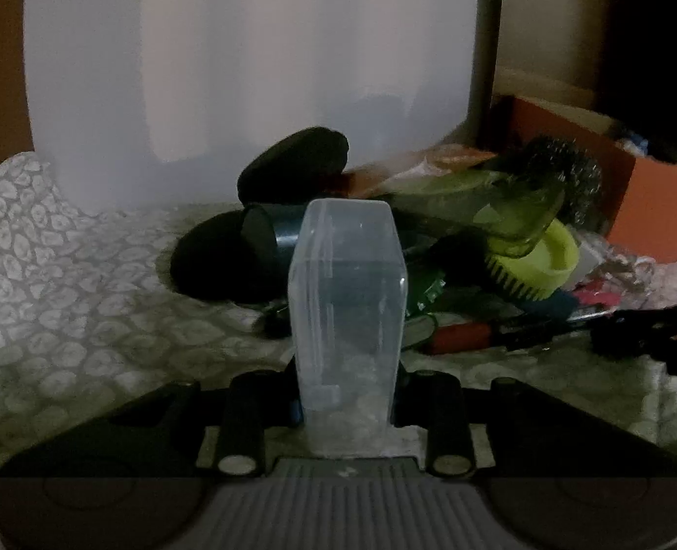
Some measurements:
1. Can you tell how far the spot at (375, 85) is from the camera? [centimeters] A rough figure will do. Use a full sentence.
Seen from the camera, the spot at (375, 85) lies at a depth of 33 cm.
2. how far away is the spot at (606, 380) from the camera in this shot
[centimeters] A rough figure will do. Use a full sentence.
Seen from the camera, the spot at (606, 380) lies at a depth of 16 cm.
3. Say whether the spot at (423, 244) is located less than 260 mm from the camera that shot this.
yes
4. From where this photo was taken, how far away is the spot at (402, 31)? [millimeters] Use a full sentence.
The spot at (402, 31) is at a depth of 306 mm.
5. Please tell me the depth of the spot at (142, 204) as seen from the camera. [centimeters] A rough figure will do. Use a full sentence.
The camera is separated from the spot at (142, 204) by 34 cm.
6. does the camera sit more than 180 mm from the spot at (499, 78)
yes
